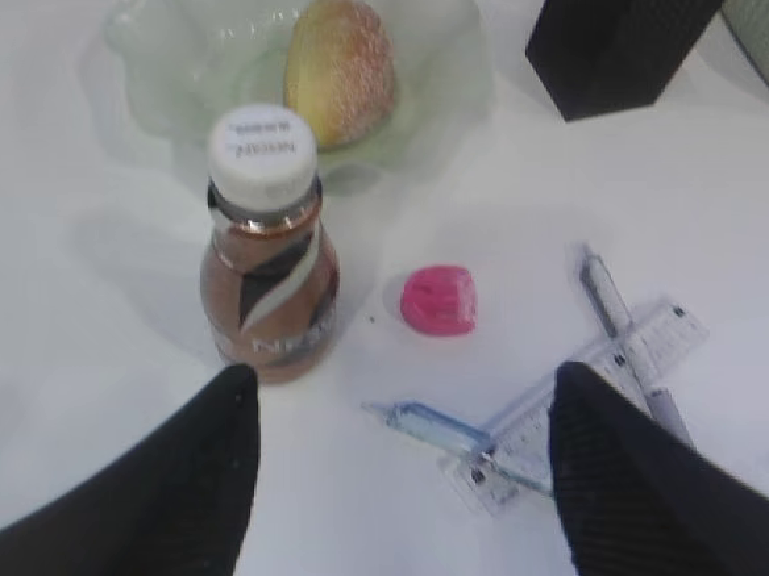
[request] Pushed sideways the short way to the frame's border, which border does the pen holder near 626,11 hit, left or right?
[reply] right
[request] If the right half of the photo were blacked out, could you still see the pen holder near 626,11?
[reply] no
